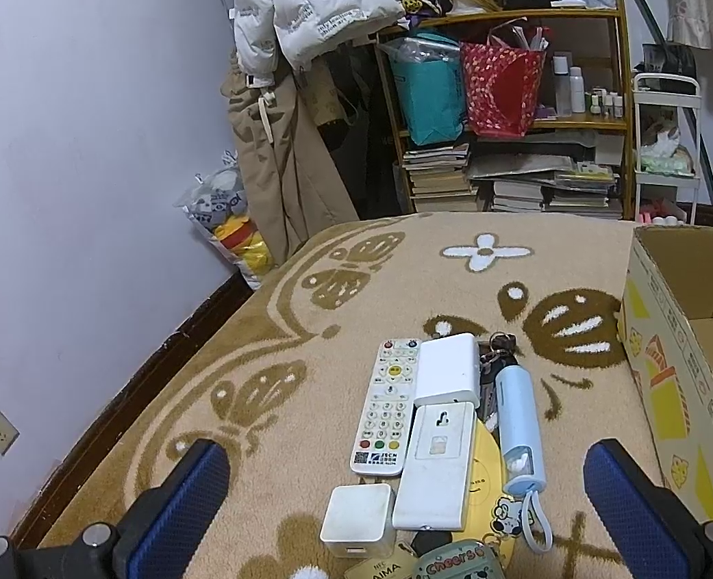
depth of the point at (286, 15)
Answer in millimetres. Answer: 796mm
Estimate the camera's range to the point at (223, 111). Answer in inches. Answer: 53.0in
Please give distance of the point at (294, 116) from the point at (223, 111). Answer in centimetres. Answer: 37.2cm
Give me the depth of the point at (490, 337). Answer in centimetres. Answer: 39.8cm
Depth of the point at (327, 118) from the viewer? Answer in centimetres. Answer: 119.2cm
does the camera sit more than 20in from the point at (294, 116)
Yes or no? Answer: yes
